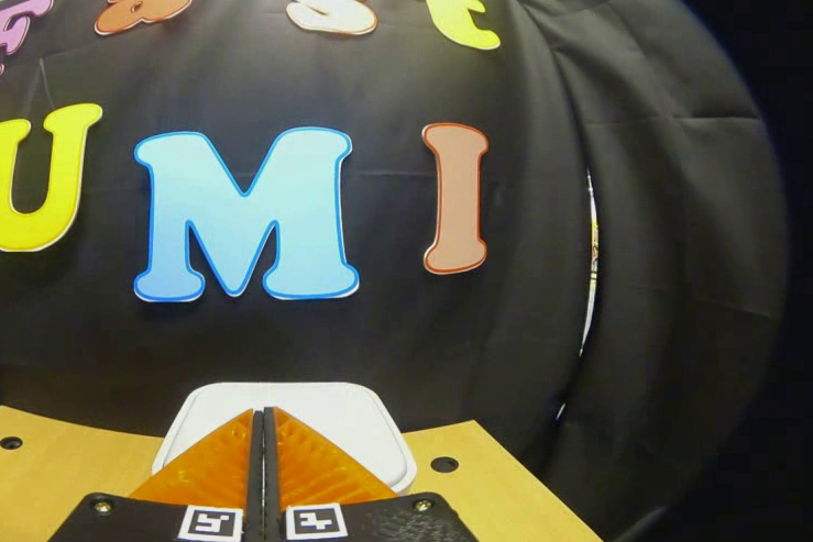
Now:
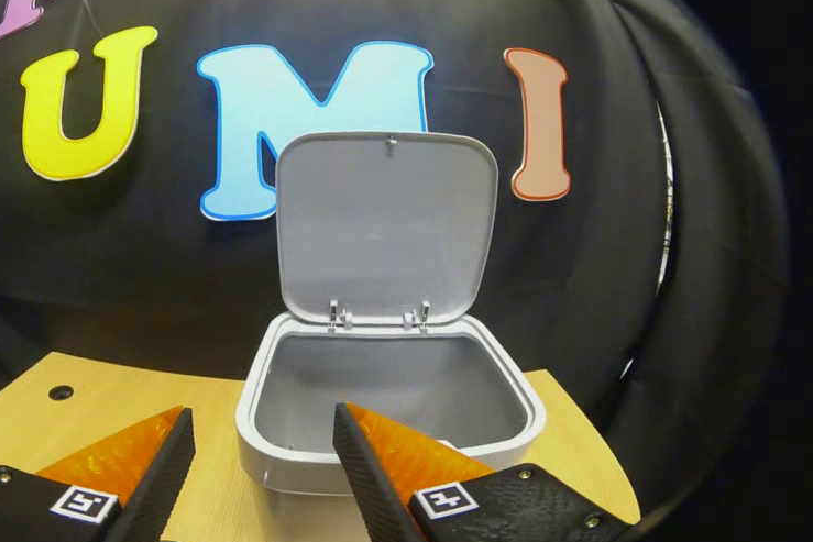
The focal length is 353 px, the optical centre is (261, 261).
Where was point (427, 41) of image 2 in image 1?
[350, 123]
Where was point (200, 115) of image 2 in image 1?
[136, 200]
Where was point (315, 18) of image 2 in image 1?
[246, 101]
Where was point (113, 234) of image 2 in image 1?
[56, 304]
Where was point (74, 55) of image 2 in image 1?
[26, 125]
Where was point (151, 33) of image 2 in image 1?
[96, 111]
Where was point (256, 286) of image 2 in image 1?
[184, 359]
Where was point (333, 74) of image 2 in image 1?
[257, 163]
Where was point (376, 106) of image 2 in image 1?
[293, 196]
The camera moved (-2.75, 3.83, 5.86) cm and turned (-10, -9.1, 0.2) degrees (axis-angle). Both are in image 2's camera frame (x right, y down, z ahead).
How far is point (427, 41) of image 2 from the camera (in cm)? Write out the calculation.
In image 1: (350, 123)
Lens distortion: too large to triangulate
Estimated depth ~ 38.9 cm
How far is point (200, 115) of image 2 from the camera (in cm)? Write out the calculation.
In image 1: (136, 200)
Lens distortion: too large to triangulate
Estimated depth ~ 47.3 cm
